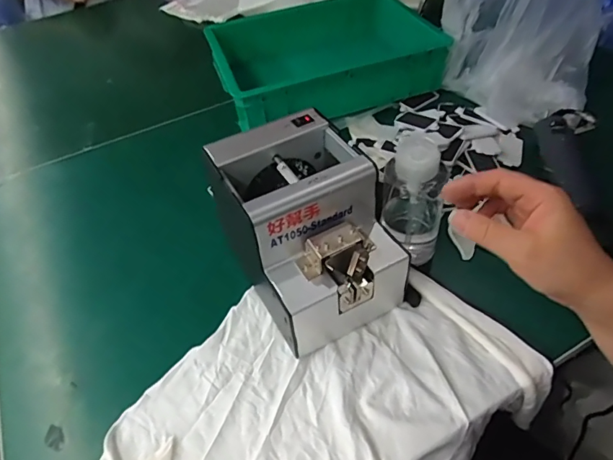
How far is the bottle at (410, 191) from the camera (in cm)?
48.4
